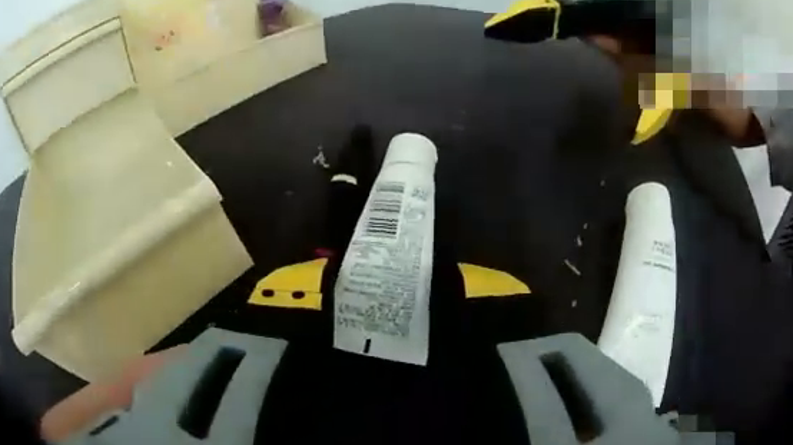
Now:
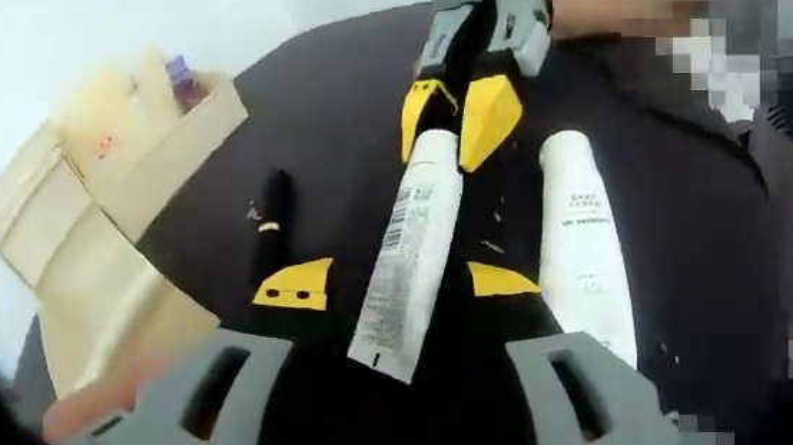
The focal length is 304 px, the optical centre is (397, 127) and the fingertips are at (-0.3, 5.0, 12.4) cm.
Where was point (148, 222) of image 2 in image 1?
[187, 129]
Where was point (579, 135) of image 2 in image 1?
[665, 190]
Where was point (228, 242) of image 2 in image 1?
[280, 182]
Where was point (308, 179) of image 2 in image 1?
[382, 144]
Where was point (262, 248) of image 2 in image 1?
[331, 197]
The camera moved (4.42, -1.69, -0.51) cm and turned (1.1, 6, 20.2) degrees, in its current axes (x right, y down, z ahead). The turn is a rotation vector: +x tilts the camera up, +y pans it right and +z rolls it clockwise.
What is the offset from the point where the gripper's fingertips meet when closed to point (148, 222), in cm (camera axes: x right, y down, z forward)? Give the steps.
In image 1: (187, 129)
Lens distortion: too large to triangulate
Depth ≈ 21.4 cm
Right of the camera ≈ -24.8 cm
Down from the camera ≈ 9.4 cm
Offset = (right, down, depth) - fingertips = (-24.8, 9.4, 21.4) - (-0.3, 5.0, 12.4) = (-24.5, 4.4, 9.0) cm
Would the fingertips close on that exact spot? no
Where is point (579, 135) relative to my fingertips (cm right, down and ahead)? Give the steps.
In image 1: (665, 190)
Lens distortion: too large to triangulate
Depth ≈ 13.1 cm
Right of the camera ≈ 9.0 cm
Down from the camera ≈ 0.4 cm
Offset = (right, down, depth) - fingertips = (9.0, 0.4, 13.1) - (-0.3, 5.0, 12.4) = (9.3, -4.6, 0.7) cm
Would the fingertips close on that exact spot? no
